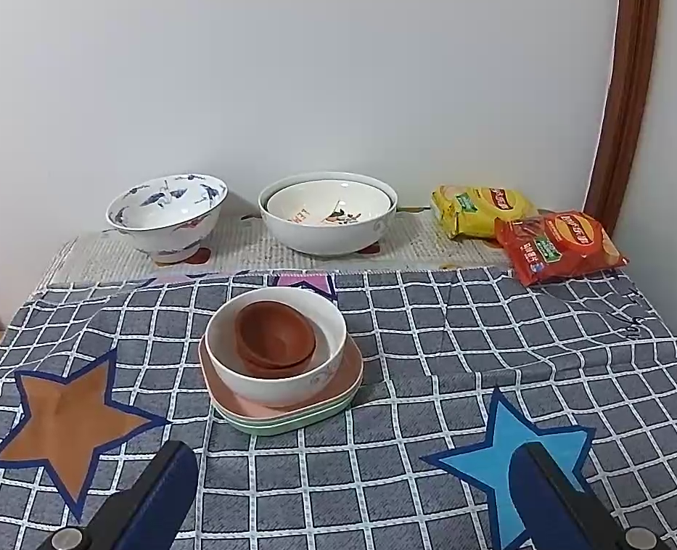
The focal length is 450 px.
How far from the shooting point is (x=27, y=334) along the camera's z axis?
18.74 inches

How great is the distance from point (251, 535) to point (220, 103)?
59.2cm

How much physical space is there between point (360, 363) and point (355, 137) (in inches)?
16.89

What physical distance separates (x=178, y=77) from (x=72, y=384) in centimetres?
46.9

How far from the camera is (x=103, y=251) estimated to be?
645 millimetres

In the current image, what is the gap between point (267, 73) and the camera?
2.063 feet

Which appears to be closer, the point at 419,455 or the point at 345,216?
the point at 419,455

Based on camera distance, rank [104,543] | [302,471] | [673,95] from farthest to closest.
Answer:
[673,95], [302,471], [104,543]

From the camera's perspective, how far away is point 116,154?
0.651 metres

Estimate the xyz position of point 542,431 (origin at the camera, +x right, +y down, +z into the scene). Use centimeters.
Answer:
(19.1, 14.2, 36.7)

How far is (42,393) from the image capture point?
374mm

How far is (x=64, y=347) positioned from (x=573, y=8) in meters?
0.910

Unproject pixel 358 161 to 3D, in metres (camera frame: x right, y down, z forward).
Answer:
(0.032, -0.188, 0.722)

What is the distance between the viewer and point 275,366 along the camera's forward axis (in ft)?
1.208

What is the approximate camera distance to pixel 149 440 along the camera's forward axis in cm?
35.7

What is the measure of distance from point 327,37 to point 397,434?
56.0cm

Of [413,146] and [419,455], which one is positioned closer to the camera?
[419,455]

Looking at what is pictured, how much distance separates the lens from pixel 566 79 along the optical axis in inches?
26.38

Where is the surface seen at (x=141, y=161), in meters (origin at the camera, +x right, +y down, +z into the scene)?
(-0.321, -0.192, 0.666)

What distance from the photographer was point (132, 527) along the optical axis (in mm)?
73

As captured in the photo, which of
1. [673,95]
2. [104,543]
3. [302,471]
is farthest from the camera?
[673,95]

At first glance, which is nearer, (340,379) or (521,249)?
(340,379)

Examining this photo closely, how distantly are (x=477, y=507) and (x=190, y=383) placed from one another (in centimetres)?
29.5
